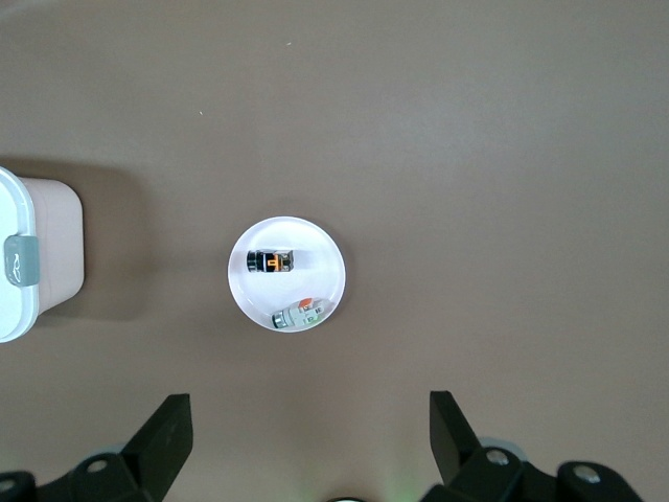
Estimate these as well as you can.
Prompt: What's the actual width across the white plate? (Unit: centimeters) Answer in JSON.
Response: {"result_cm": 18.4}

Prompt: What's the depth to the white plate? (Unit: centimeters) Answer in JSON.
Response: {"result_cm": 65.0}

